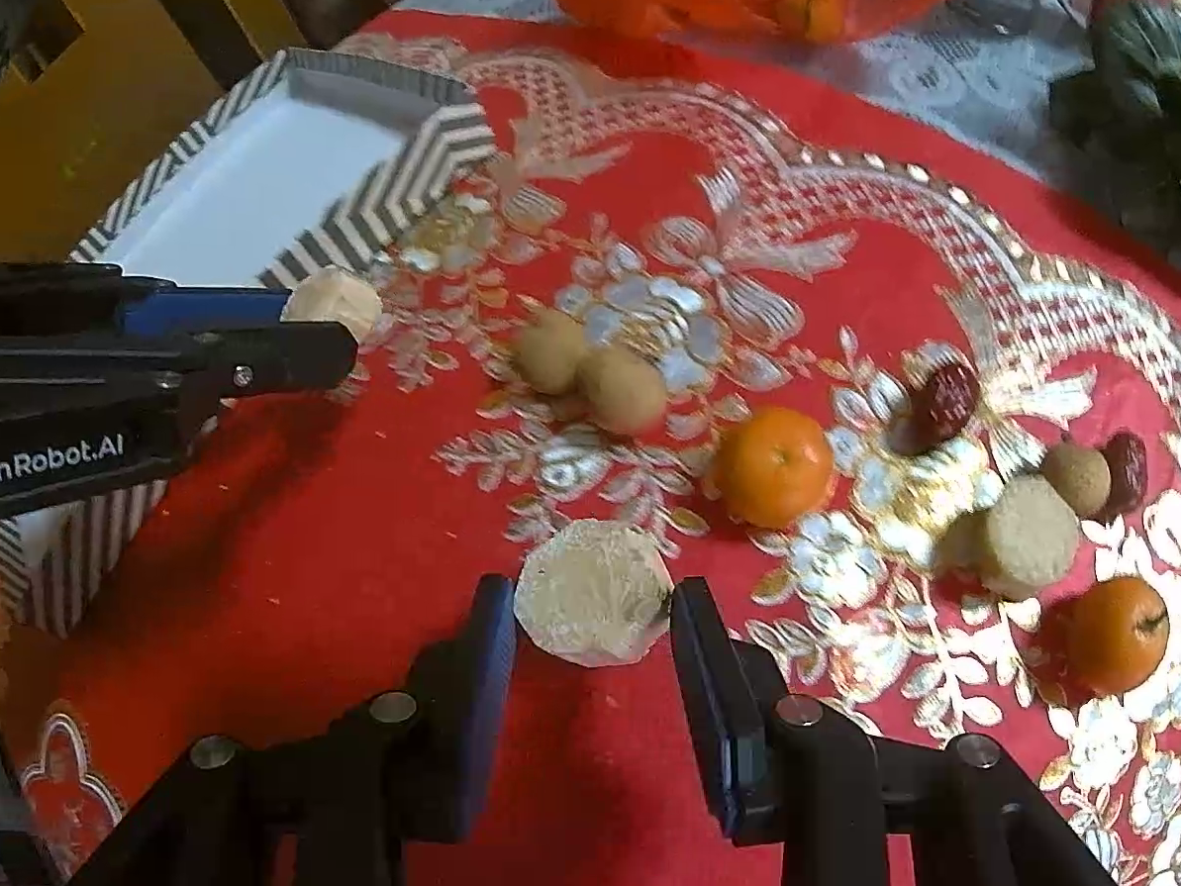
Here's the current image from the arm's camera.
Checking: how far is the orange seen at (775, 459) from my camera right now? Answer in centimeters. Just the number.
14.9
How much jaw opening does the orange seen at (775, 459) require? Answer in centimeters. Just the number.
3.1
